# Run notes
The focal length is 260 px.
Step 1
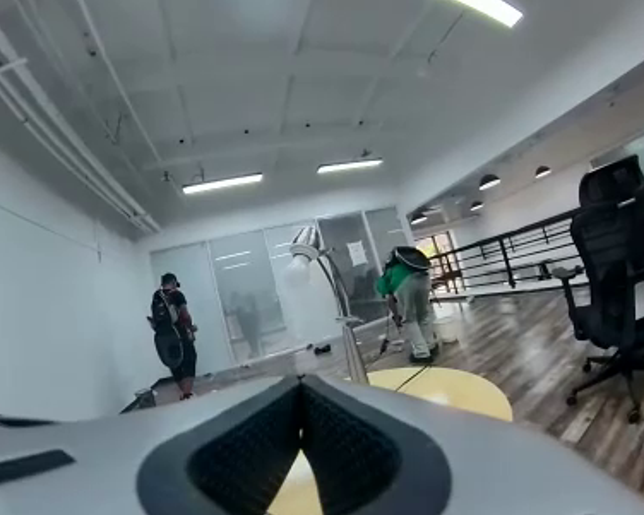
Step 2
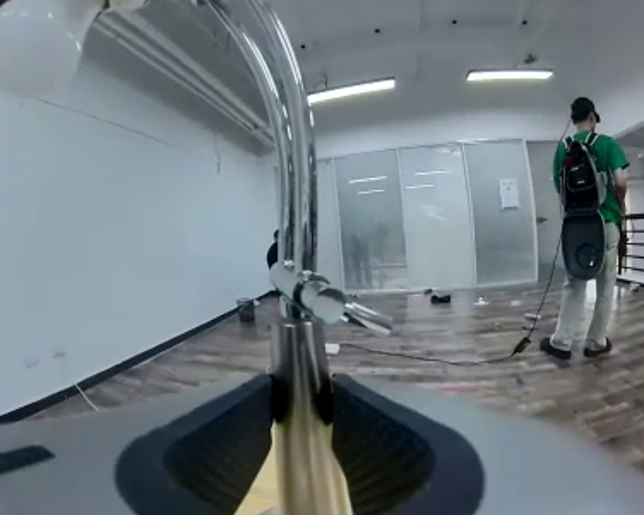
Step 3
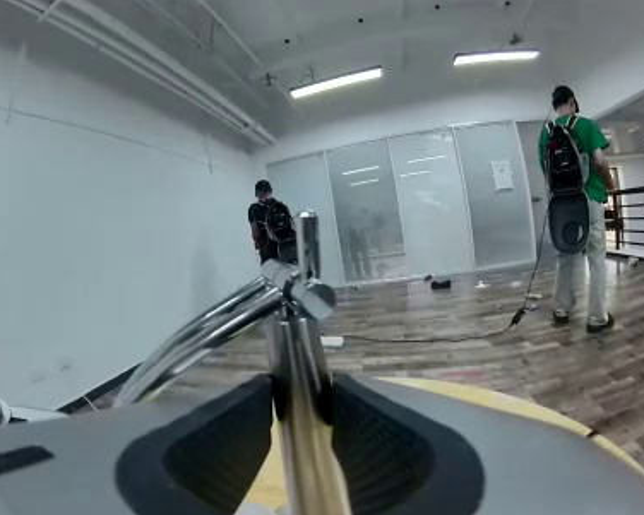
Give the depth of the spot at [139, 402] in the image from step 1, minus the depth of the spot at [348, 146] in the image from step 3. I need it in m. -1.65 m.
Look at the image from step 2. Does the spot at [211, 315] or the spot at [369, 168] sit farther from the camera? The spot at [369, 168].
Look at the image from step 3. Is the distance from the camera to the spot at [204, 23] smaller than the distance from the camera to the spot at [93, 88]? No.
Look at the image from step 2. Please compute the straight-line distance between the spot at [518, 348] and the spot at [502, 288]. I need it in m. 2.28 m.
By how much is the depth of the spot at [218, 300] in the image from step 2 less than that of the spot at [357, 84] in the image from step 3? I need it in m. 0.81 m.
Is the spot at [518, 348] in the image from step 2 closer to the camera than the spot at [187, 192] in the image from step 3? Yes.
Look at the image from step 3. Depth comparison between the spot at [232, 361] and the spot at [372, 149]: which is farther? The spot at [372, 149].
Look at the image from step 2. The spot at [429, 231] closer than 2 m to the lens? No.
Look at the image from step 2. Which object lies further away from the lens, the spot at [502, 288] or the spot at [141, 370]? The spot at [502, 288].
